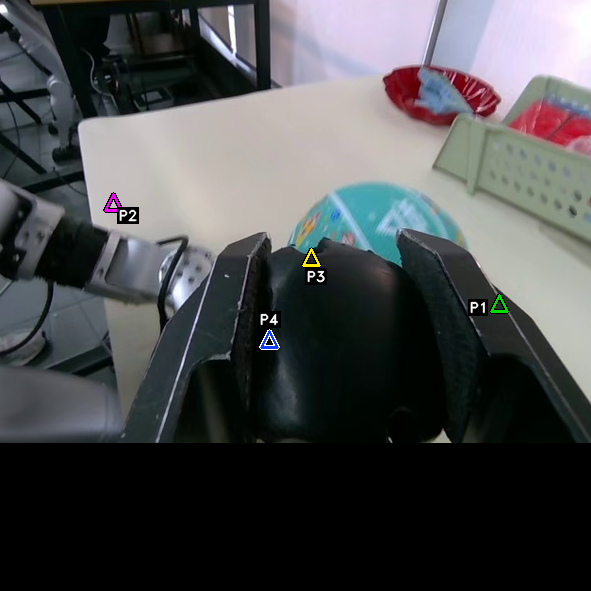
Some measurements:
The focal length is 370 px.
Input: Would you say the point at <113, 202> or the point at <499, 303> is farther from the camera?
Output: The point at <113, 202>.
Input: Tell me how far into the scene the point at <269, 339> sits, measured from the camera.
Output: About 2.8 inches.
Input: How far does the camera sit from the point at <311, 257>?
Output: About 3.2 inches.
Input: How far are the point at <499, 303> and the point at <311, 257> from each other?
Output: About 1.5 inches.
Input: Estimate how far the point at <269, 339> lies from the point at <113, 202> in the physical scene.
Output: About 21.5 inches.
